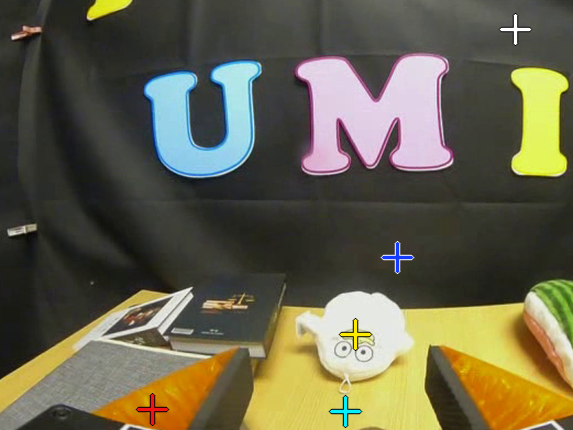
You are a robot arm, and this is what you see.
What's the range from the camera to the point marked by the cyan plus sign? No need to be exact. 46 centimeters.
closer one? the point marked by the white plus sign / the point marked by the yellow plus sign The point marked by the yellow plus sign.
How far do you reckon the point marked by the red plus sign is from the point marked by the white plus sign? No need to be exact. 98 centimeters.
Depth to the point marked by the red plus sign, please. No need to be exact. 9 centimeters.
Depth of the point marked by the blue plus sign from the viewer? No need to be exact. 85 centimeters.
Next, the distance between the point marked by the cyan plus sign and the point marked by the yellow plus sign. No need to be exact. 14 centimeters.
